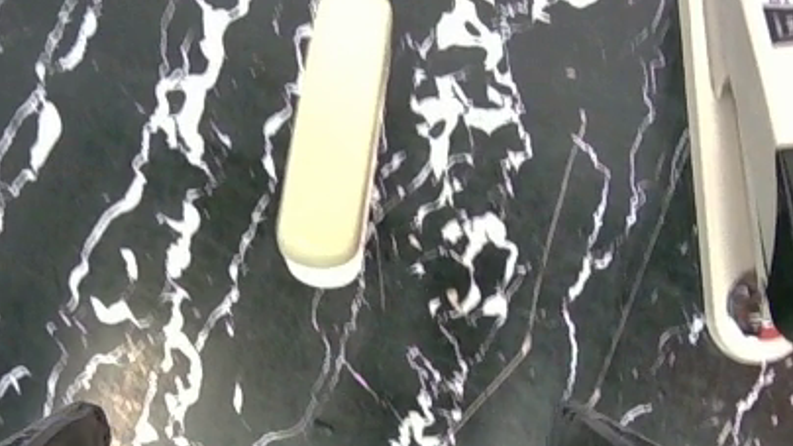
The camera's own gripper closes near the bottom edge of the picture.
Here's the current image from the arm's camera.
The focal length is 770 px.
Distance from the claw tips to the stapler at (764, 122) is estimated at 20.6 centimetres.
